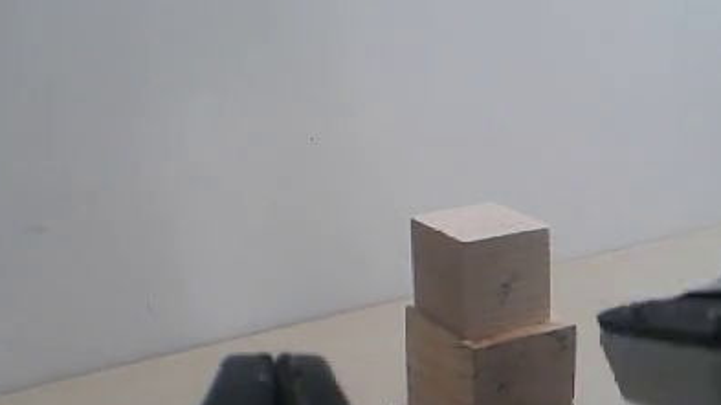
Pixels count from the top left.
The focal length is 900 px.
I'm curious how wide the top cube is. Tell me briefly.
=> The top cube measures 6.7 centimeters across.
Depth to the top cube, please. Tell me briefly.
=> In camera coordinates, the top cube has a depth of 42.3 centimeters.
